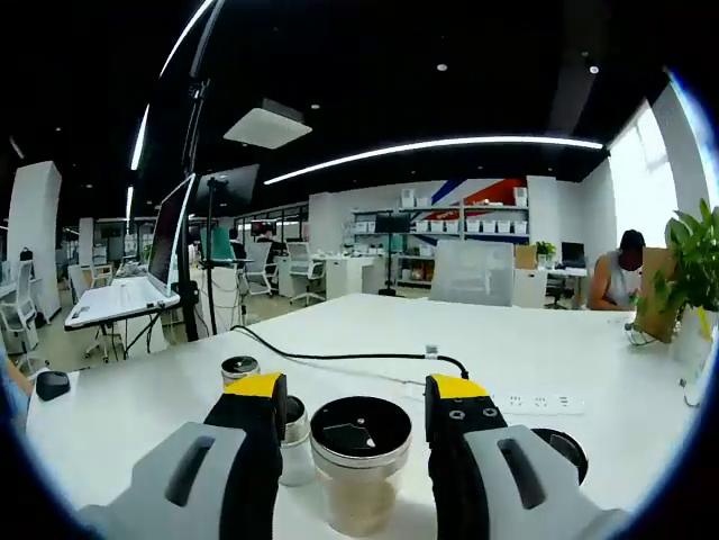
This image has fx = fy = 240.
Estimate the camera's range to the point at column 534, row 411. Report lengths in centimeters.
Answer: 20.6cm.
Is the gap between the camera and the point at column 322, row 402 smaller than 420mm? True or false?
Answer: True.
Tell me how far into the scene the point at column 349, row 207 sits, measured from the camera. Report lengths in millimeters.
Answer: 5659mm.
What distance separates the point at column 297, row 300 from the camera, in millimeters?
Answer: 3769mm.
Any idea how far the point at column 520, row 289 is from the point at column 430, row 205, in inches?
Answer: 132.0in.
